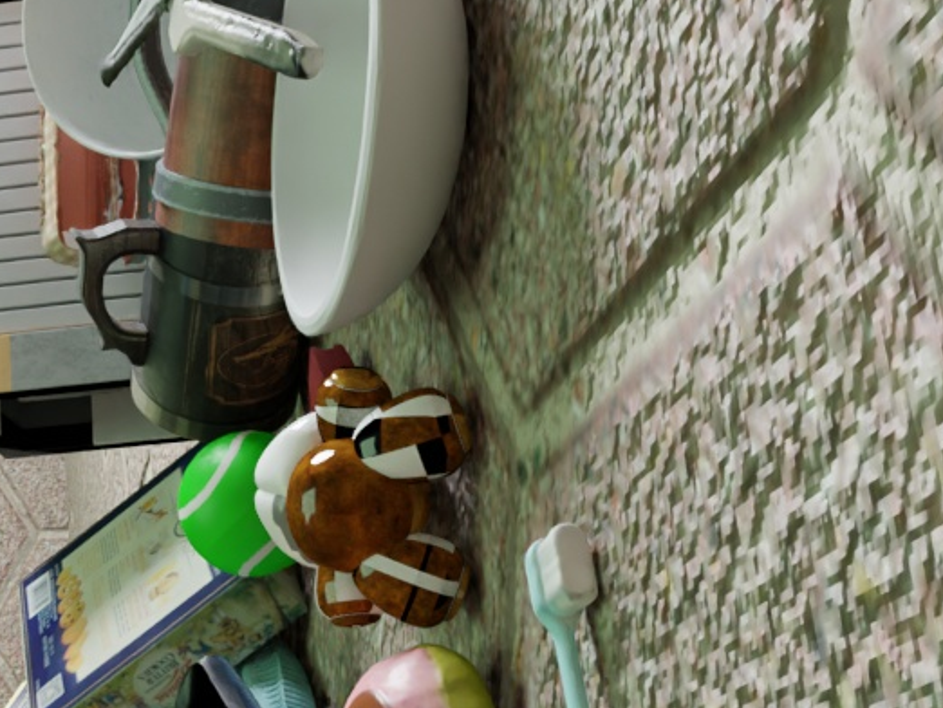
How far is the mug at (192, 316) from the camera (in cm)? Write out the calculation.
Edge pixels: (97, 333), (300, 333)
True span ≈ 9.2 cm
Apparent span = 300 - 97 = 203 px
Focal length ≈ 1660 px
Distance = focal length × true span / apparent span = 1660 × 9.2 / 203 = 75.2 cm
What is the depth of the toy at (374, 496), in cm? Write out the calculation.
Edge pixels: (361, 366), (361, 626)
True span ≈ 8.8 cm
Apparent span = 626 - 366 = 260 px
Distance = focal length × true span / apparent span = 1660 × 8.8 / 260 = 56.2 cm
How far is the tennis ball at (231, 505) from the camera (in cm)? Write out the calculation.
Edge pixels: (221, 435), (246, 577)
True span ≈ 6.4 cm
Apparent span = √((246 - 221)² + (577 - 435)²) = 144 px
Distance = focal length × true span / apparent span = 1660 × 6.4 / 144 = 73.8 cm
